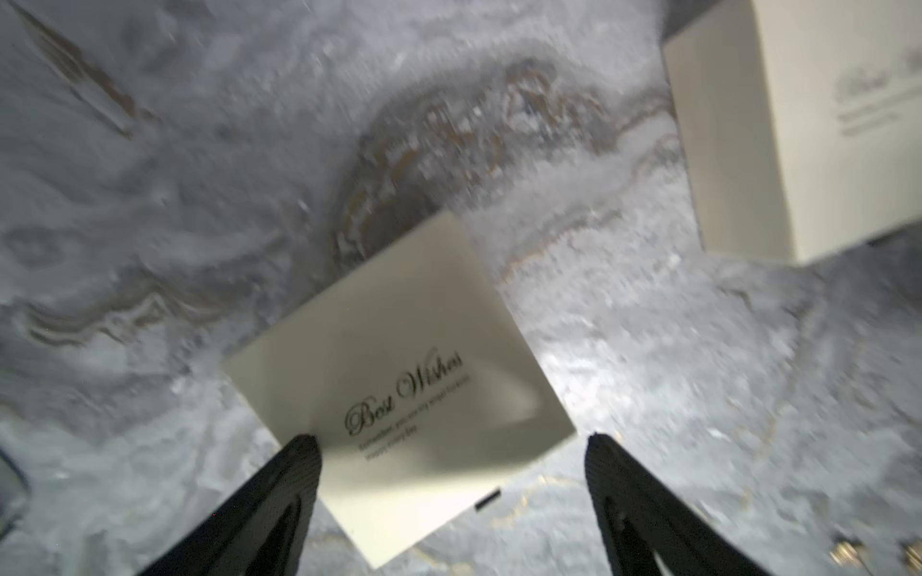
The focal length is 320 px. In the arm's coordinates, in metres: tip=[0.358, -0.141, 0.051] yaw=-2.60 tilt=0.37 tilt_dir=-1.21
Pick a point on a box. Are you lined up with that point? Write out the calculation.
Box: at (795, 78)
Going straight down, the gripper lands at: (454, 445)
Error right in the picture: about 0.099 m
Error up in the picture: about 0.102 m
Picture right, in the arm's axes = (cos(yaw), sin(yaw)) = (cos(-2.60), sin(-2.60)) = (-0.857, -0.516)
Picture up, in the arm's axes = (-sin(yaw), cos(yaw)) = (0.516, -0.857)
Move = error right * picture right + error up * picture up = 0.099 * (-0.857, -0.516) + 0.102 * (0.516, -0.857) = (-0.032, -0.138) m
Target = tip + move = (0.358, -0.141) + (-0.032, -0.138) = (0.326, -0.279) m
Length of the move = sqrt((-0.032)^2 + (-0.138)^2) = 0.142 m
Lined up (within 0.02 m)? 0.142 >= 0.02, so no
